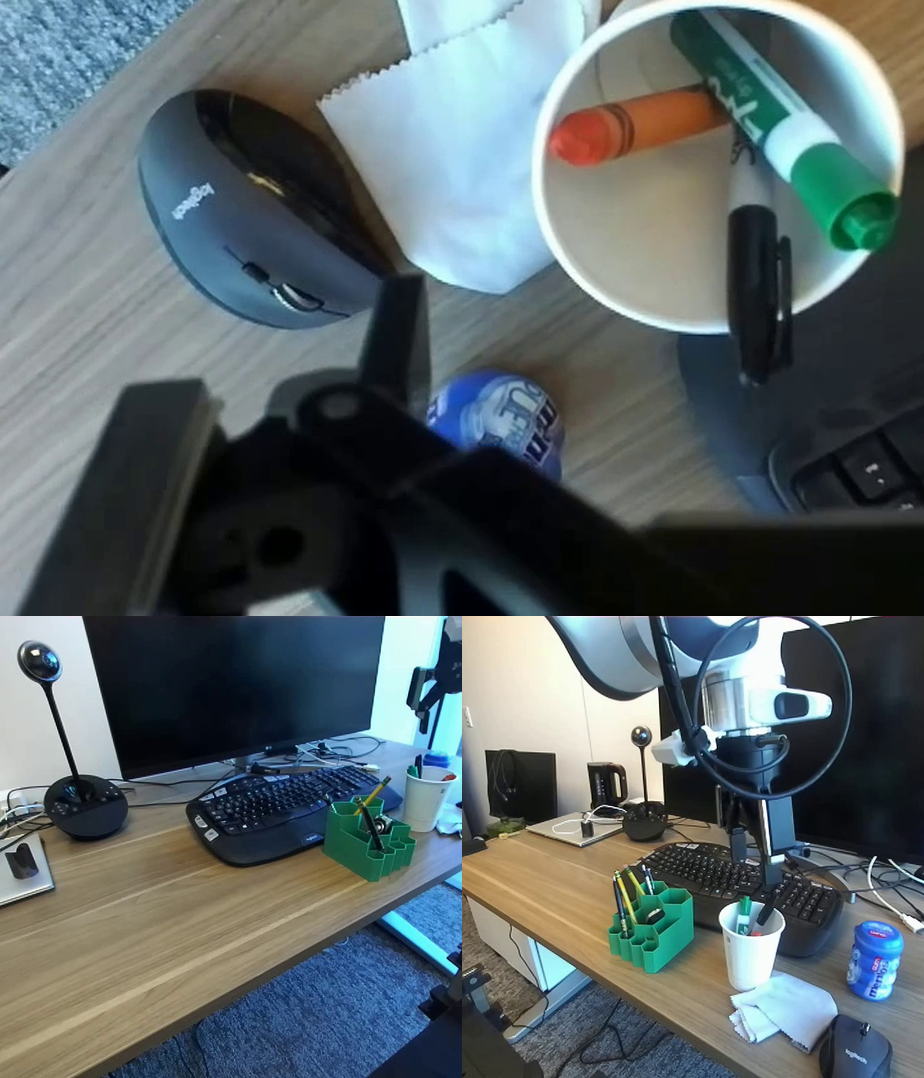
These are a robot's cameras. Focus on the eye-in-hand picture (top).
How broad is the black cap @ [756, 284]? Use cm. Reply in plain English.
The black cap @ [756, 284]: about 1.6 cm.
